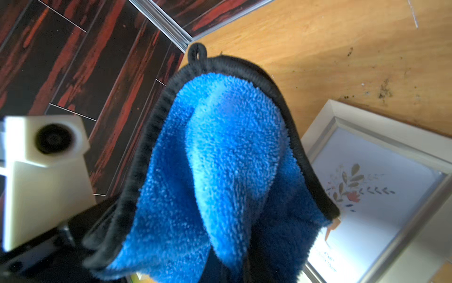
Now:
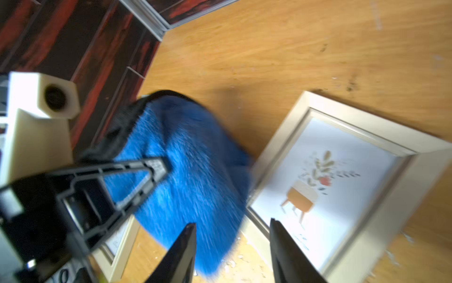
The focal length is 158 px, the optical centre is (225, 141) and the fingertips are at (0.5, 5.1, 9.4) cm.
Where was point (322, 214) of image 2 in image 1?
[353, 231]
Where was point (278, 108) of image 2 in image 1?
[300, 117]
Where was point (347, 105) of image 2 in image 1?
[377, 114]
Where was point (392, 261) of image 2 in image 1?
out of view
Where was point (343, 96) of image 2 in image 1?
[374, 104]
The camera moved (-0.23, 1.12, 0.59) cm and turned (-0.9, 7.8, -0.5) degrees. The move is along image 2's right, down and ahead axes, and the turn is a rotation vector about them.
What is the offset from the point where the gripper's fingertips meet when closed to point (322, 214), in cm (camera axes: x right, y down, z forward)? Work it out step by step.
Match in image 1: (353, 231)
Lens distortion: small
With the camera's turn undone = (353, 231) rotated by (0.9, -7.8, 0.5) degrees = (319, 221)
Disparity in y = 221 - 214 = 7 px, too small to triangulate
Depth by eye ~ 17.7 cm
Right of the camera ~ 10.9 cm
Down from the camera ~ 7.7 cm
From the fingertips = (right, down, depth) - fingertips = (10.9, 7.7, 17.7) - (0.5, 5.1, 9.4) = (10.4, 2.6, 8.3) cm
Would the fingertips close on that exact spot? no
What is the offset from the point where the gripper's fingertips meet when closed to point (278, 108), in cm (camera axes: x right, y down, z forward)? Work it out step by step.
Match in image 1: (300, 117)
Lens distortion: small
With the camera's turn undone = (300, 117) rotated by (0.9, -7.8, 0.5) degrees = (275, 116)
Disparity in y = 116 - 108 = 8 px, too small to triangulate
Depth by eye ~ 24.9 cm
Right of the camera ~ 8.3 cm
Down from the camera ~ -4.8 cm
From the fingertips = (right, down, depth) - fingertips = (8.3, -4.8, 24.9) - (0.5, 5.1, 9.4) = (7.8, -9.9, 15.5) cm
Would the fingertips close on that exact spot? no
